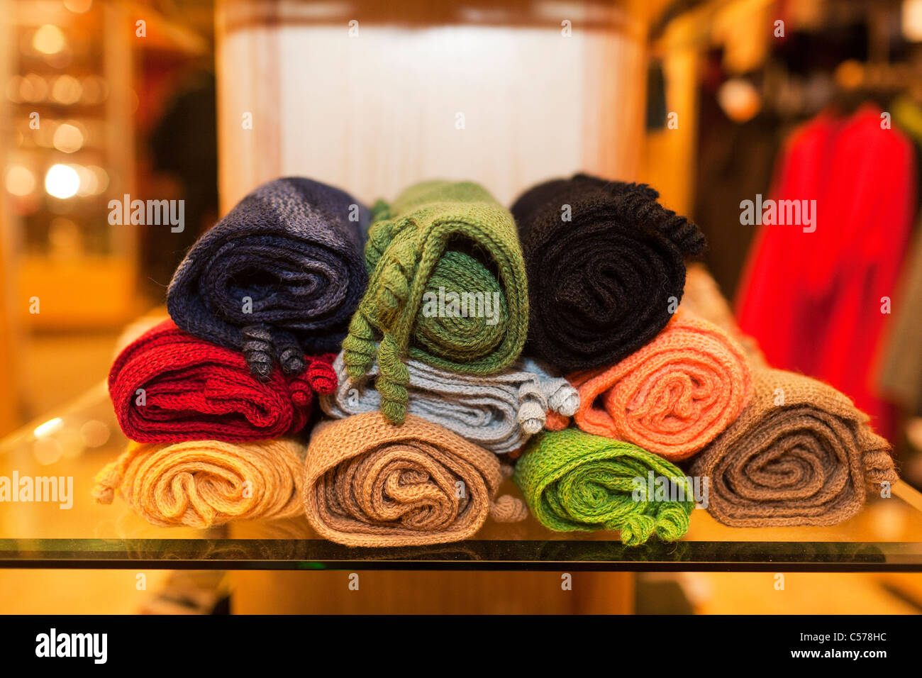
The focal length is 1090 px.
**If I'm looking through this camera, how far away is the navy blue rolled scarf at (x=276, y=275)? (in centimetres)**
Looks like 68.5 cm.

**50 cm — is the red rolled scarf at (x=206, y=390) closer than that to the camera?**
No

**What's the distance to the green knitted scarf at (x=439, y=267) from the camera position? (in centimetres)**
Depth: 66.6 cm.

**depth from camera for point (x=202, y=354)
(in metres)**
The camera is 0.672 m from point (x=202, y=354).

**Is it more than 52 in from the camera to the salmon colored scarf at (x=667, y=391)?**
No

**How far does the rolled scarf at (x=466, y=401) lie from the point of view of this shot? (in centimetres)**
It's about 68.9 cm away.

